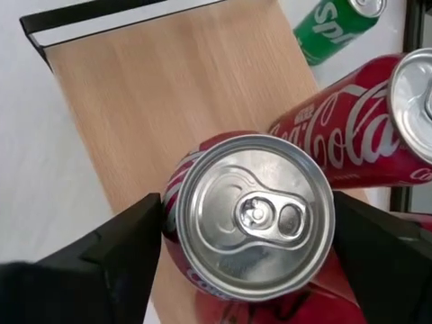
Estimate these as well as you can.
**farther from camera: the shelf seen at (165, 100) or the red can seen at (250, 217)?**
the shelf

**distance from camera to the spot at (297, 310)?**
5 inches

**Between the spot at (354, 84) and the spot at (364, 308), which is nearer the lens?**
the spot at (364, 308)

**Which of the spot at (366, 15) and the spot at (221, 77) is at the front, depth-wise?**
the spot at (221, 77)

**Camera-to-spot at (208, 227) range?**
4 inches

**What is the distance between the camera and the spot at (382, 232)?**
3 inches

